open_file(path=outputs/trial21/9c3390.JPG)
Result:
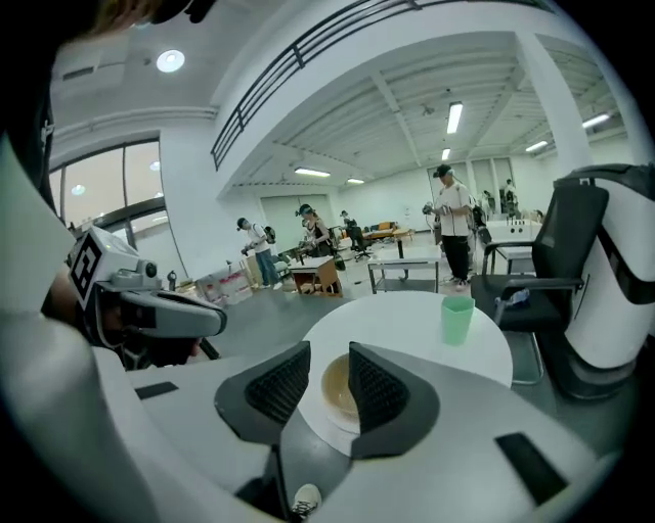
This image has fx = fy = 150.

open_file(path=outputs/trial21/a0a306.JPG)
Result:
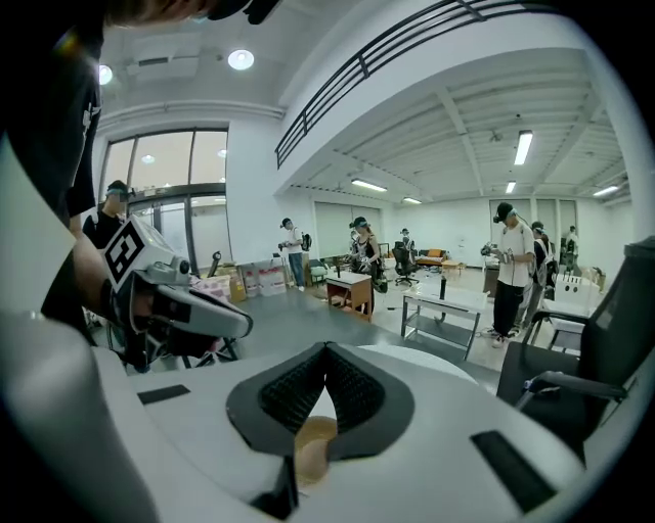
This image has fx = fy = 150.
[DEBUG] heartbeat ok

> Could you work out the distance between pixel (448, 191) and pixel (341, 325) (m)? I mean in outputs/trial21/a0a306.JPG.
Around 5.61 metres.
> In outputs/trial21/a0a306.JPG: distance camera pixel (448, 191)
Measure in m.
About 4.13 metres.
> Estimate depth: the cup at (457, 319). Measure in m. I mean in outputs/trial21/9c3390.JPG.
0.22 metres.
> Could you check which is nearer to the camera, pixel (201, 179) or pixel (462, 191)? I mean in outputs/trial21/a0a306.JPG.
Pixel (201, 179) is in front.
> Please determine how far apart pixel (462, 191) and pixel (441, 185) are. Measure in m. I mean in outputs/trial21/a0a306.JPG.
Just about 1.10 metres.
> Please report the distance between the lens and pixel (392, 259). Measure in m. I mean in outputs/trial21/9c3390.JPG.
It's roughly 1.43 metres from the lens.
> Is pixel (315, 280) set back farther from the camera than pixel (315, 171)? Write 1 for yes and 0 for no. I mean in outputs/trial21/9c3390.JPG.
0
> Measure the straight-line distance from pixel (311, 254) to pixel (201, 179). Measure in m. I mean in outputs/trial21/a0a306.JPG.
Best guess: 3.46 metres.
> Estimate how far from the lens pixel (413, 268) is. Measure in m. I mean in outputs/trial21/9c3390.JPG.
Roughly 1.33 metres from the viewpoint.
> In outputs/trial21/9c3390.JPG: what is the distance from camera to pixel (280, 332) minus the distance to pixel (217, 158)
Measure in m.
Just about -1.11 metres.
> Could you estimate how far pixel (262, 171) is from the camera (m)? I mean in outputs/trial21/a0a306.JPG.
I'd say 3.36 metres.
